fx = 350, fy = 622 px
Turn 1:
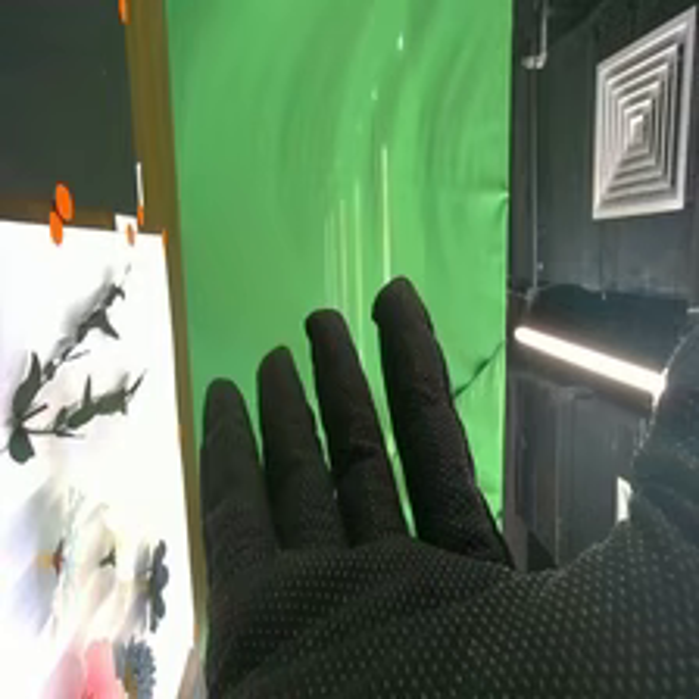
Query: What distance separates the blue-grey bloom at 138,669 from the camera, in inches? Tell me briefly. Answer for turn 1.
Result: 11.2in from the camera.
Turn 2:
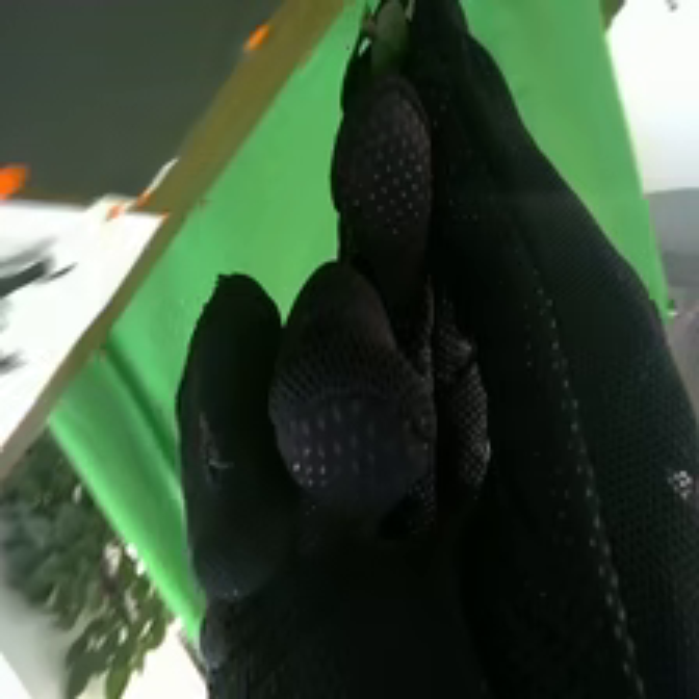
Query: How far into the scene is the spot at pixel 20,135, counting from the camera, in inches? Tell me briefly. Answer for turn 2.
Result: I'd say 6.3in.
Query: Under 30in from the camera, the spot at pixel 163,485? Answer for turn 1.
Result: yes
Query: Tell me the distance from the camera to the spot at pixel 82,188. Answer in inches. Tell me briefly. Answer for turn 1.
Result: Roughly 10.4in.
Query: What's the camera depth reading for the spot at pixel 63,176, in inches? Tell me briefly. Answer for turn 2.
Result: Estimated at 7.8in.
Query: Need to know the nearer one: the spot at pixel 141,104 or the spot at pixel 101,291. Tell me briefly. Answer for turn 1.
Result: The spot at pixel 101,291 is nearer.
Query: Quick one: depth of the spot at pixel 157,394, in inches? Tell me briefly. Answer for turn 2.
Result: Roughly 42.2in from the viewpoint.
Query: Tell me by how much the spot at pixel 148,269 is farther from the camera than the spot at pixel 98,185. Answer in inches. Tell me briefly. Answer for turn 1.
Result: The gap is 3.3in.
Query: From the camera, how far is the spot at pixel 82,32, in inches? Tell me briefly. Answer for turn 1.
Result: 10.7in or so.
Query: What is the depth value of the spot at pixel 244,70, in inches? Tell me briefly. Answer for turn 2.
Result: About 11.4in from the camera.
